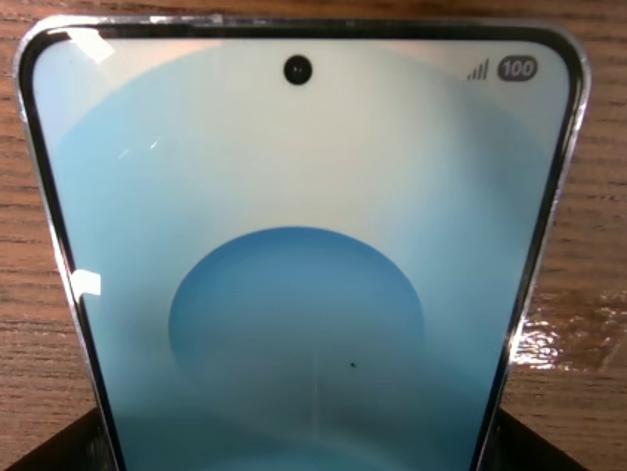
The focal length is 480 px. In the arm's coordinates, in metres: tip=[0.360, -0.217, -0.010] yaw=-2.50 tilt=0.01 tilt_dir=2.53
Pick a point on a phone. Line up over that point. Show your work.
Phone: at (300, 169)
Spot straight below the gripper: (294, 431)
Offset right in the picture ≈ 0.000 m
Offset up in the picture ≈ 0.056 m
Picture right, in the arm's axes = (cos(yaw), sin(yaw)) = (cos(-2.50), sin(-2.50)) = (-0.801, -0.598)
Picture up, in the arm's axes = (-sin(yaw), cos(yaw)) = (0.598, -0.801)
Move = offset right * picture right + offset up * picture up = 0.000 * (-0.801, -0.598) + 0.056 * (0.598, -0.801) = (0.033, -0.045) m
New position = tip + move = (0.360, -0.217) + (0.033, -0.045) = (0.393, -0.262) m
Length of the move = sqrt(0.033^2 + (-0.045)^2) = 0.056 m
Lined up before moving (within 0.02 m)? 0.056 >= 0.02, so no
